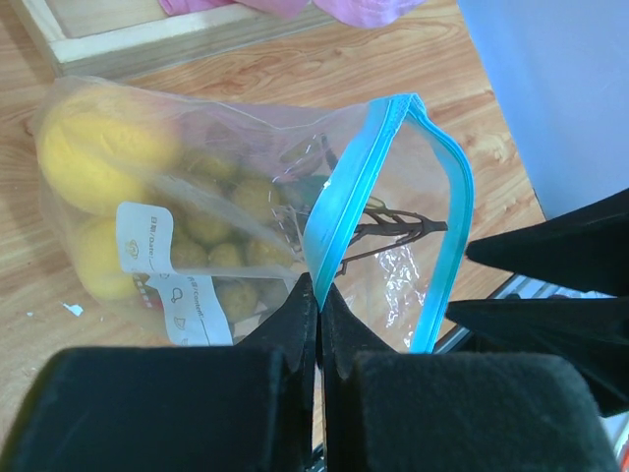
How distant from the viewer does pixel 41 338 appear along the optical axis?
0.939ft

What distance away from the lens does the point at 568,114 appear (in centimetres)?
58.9

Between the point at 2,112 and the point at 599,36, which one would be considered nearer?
the point at 2,112

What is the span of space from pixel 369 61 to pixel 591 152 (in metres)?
0.385

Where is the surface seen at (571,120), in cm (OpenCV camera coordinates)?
(39.0, -18.5, 58.9)

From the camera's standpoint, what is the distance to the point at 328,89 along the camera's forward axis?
444 millimetres

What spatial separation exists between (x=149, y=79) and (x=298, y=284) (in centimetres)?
30.8

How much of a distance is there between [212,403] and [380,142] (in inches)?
3.48

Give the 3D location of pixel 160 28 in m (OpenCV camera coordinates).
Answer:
(-0.129, -0.170, 0.306)

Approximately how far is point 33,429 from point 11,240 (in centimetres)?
33.0

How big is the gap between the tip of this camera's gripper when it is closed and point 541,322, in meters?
0.093

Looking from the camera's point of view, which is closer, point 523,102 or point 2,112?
point 2,112

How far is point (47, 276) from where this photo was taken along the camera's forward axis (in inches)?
11.52

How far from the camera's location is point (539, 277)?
20.3 centimetres

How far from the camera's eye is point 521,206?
1.942 feet

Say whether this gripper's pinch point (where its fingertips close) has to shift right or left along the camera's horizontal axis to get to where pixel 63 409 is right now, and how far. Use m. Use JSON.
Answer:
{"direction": "left", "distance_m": 0.020}

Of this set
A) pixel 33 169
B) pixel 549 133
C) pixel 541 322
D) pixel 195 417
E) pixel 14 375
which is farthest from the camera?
pixel 549 133

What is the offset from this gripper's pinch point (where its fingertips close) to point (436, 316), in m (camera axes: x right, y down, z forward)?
(0.070, 0.027, 0.079)

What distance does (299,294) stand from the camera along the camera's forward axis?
0.394 feet

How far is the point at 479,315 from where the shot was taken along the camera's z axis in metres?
0.178

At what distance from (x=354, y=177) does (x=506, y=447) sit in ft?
0.268

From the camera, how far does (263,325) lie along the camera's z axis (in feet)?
0.309

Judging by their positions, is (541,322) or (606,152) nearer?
(541,322)

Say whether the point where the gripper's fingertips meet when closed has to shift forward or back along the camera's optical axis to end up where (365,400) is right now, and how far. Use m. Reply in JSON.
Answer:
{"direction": "back", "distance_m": 0.116}

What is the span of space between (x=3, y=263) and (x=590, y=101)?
0.727 meters

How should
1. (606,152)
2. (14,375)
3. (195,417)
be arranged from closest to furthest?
(195,417)
(14,375)
(606,152)

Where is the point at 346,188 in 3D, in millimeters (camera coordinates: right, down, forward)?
(7, -14, 104)
